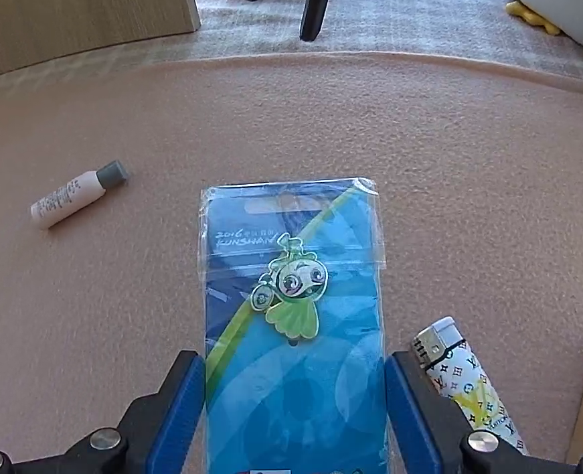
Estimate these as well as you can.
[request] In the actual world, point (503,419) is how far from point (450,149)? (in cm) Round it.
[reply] Approximately 16 cm
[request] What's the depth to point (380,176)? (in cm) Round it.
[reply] Approximately 23 cm
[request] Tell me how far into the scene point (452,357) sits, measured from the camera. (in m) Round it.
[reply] Approximately 0.17 m
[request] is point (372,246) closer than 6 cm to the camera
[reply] No
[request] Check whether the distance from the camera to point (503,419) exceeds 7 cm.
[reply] Yes
